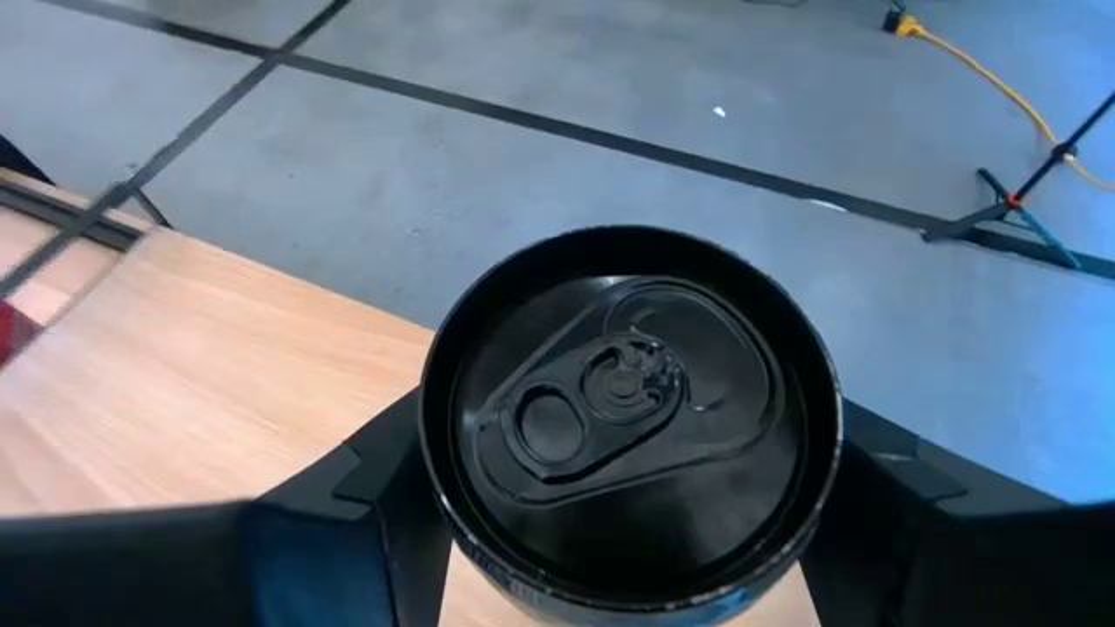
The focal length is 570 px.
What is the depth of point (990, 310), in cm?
147.2
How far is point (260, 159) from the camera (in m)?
1.765
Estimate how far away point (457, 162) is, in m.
1.755
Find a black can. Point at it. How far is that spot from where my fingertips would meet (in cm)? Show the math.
Where the fingertips would meet: at (613, 410), depth ≈ 10.9 cm
Black can: at (633, 389), depth ≈ 7.4 cm
Ahead = object depth − fingertip depth = 7.4 − 10.9 = -3.5 cm
Right of the fingertips ≈ -0.1 cm
Down from the fingertips ≈ -0.9 cm
Total distance = √(ahead² + right² + down²) = √((-3.5)² + (-0.1)² + (-0.9)²) = 3.6 cm
